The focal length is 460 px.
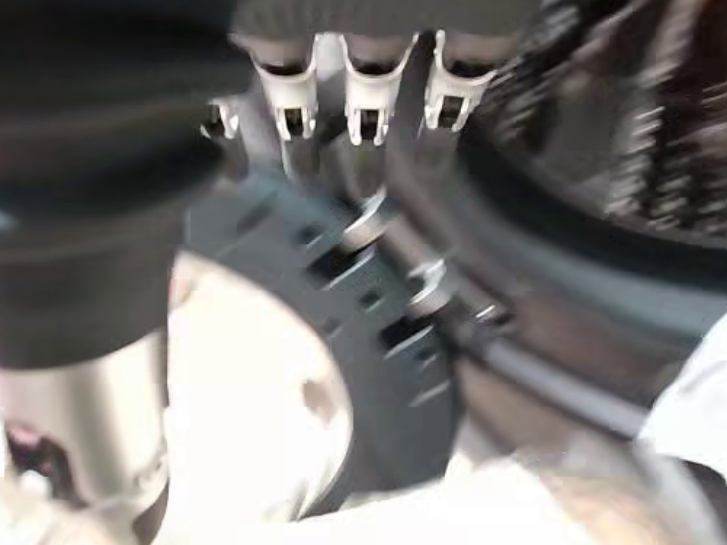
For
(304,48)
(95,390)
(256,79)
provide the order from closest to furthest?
(95,390), (304,48), (256,79)

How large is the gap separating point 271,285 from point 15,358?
21.4cm

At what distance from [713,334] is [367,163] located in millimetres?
220

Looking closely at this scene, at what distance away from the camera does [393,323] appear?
292 mm

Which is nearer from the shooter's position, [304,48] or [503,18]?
[503,18]

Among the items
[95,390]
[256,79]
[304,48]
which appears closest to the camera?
[95,390]

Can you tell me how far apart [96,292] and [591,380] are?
0.986 feet

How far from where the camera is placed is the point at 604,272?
29.0 cm

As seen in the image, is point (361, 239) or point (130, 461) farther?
point (361, 239)

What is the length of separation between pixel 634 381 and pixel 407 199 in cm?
16.9

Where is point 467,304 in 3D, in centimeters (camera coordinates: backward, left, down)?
(-30.2, -6.5, 2.1)

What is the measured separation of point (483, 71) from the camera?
0.127 meters

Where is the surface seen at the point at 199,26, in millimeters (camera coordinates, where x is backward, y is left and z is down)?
(-54, 20, -29)

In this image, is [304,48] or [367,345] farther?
[367,345]

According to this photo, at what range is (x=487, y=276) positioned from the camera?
0.297 metres

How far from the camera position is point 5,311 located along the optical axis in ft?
0.182

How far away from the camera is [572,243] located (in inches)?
11.67

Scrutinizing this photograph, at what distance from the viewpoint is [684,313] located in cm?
27.7

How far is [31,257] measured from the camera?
0.169 ft

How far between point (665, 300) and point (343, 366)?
18.6 centimetres

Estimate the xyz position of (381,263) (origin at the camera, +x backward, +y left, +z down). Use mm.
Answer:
(-284, -10, -5)

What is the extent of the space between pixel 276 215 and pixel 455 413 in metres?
0.177

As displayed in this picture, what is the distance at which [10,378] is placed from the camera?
0.201 ft
